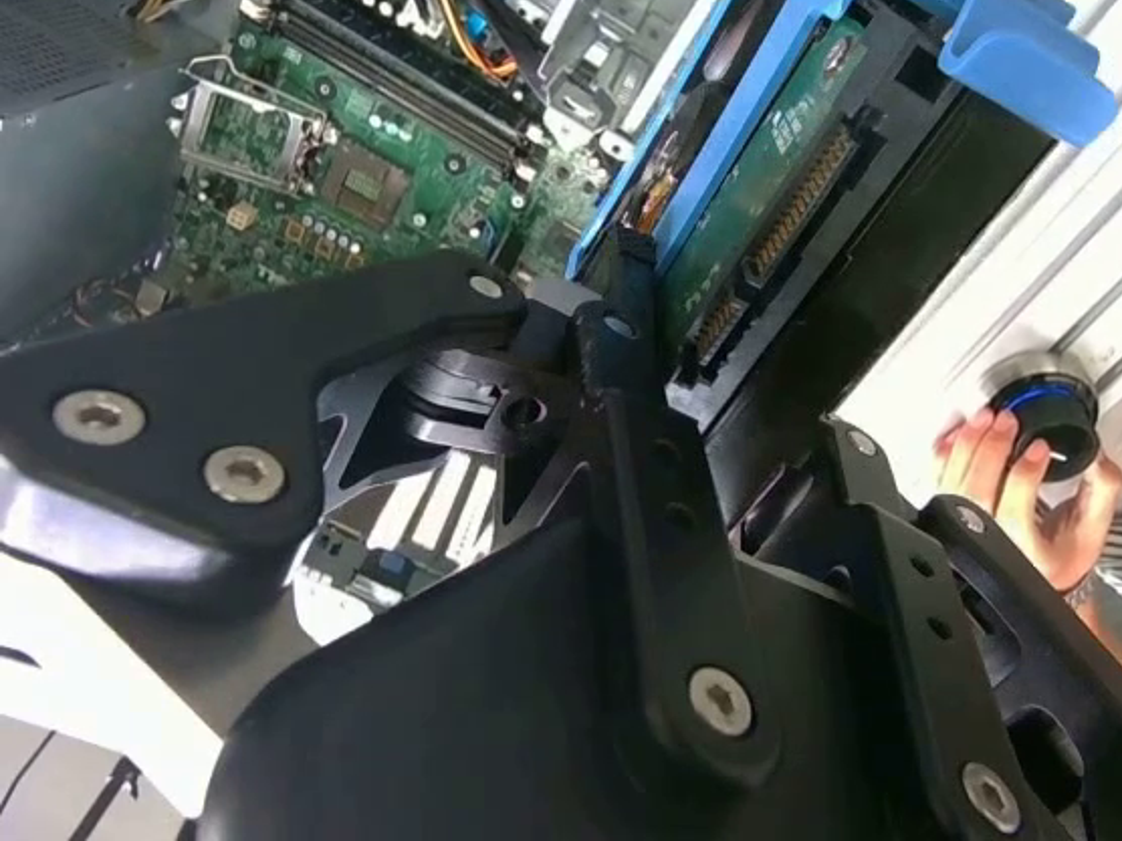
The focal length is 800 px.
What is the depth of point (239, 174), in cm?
43.6
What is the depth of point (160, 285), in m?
0.464
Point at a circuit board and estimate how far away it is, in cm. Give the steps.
Pixel: (781, 154)
Edges: (671, 342), (863, 46)
Span in the image = sqrt((863 - 671)**2 + (342 - 46)**2) = 353 px
Physical span ~ 5.4 cm
Depth = focal length * physical span / span in the image = 800 * 5.4 / 353 = 12.2 cm
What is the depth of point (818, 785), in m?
0.067
